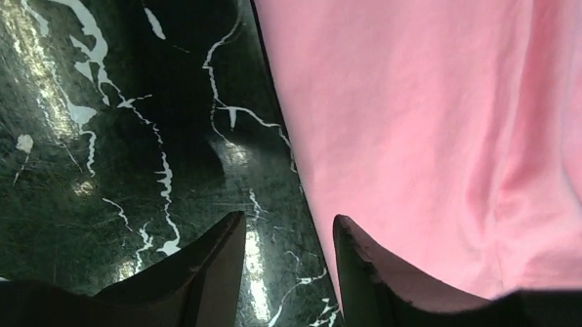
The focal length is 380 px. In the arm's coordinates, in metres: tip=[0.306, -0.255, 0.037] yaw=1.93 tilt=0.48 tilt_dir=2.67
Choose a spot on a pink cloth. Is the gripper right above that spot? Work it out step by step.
Pink cloth: at (436, 61)
Going straight down, the gripper lands at: (269, 188)
Error right in the image ≈ 0.075 m
Error up in the image ≈ 0.051 m
Image right, in the arm's axes = (cos(yaw), sin(yaw)) = (cos(1.93), sin(1.93)) = (-0.352, 0.936)
Image up, in the arm's axes = (-sin(yaw), cos(yaw)) = (-0.936, -0.352)
Move = error right * image right + error up * image up = 0.075 * (-0.352, 0.936) + 0.051 * (-0.936, -0.352) = (-0.074, 0.052) m
Goal = tip + move = (0.306, -0.255) + (-0.074, 0.052) = (0.232, -0.203) m
Length of the move = sqrt((-0.074)^2 + 0.052^2) = 0.090 m
Lined up (within 0.02 m)? 0.090 >= 0.02, so no
